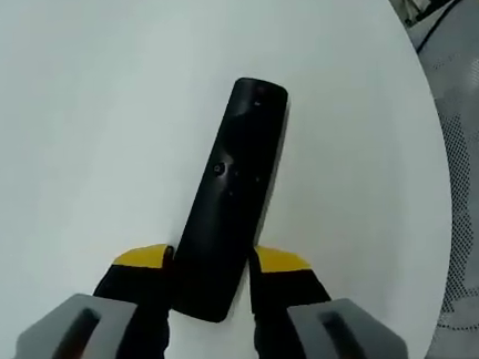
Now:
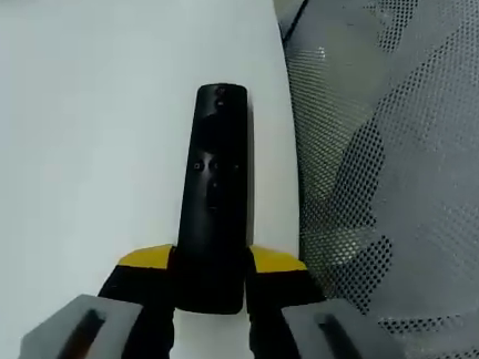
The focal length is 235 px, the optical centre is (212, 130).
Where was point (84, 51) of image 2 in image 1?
[252, 33]
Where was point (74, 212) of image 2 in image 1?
[321, 231]
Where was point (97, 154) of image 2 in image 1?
[331, 165]
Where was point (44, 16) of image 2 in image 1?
out of view
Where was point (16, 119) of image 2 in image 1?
[179, 115]
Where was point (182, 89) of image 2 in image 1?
[377, 98]
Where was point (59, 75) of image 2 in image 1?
[232, 60]
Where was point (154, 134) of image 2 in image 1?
[373, 143]
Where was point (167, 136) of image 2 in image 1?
[382, 146]
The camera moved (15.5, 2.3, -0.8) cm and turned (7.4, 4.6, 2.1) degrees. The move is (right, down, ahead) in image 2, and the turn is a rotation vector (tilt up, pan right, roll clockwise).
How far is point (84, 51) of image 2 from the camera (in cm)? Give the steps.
Match in image 1: (252, 33)
Lens distortion: too large to triangulate
Estimated depth ~ 21.6 cm
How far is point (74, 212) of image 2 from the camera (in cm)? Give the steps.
Match in image 1: (321, 231)
Lens distortion: too large to triangulate
Estimated depth ~ 13.2 cm
